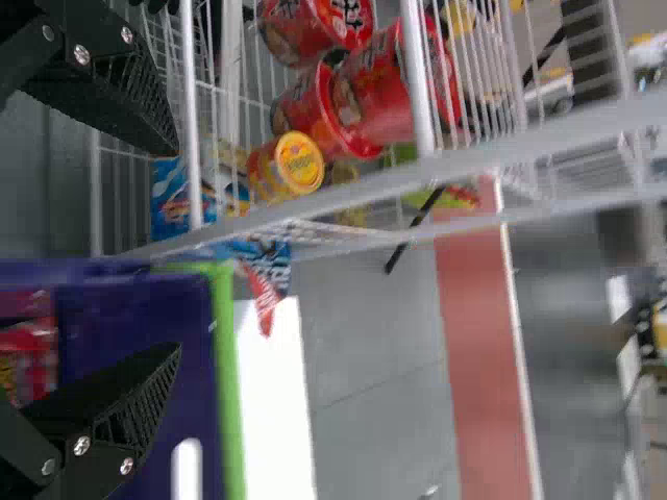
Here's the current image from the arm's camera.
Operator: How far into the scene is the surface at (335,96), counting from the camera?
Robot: The range from the camera to the surface at (335,96) is 49 centimeters.
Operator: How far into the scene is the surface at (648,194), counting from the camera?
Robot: The range from the camera to the surface at (648,194) is 41 centimeters.
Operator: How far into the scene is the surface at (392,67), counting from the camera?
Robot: The range from the camera to the surface at (392,67) is 43 centimeters.
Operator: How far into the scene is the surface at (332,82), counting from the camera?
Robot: The range from the camera to the surface at (332,82) is 50 centimeters.
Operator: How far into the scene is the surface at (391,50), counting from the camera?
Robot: The range from the camera to the surface at (391,50) is 43 centimeters.
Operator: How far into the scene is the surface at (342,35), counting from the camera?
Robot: The range from the camera to the surface at (342,35) is 52 centimeters.
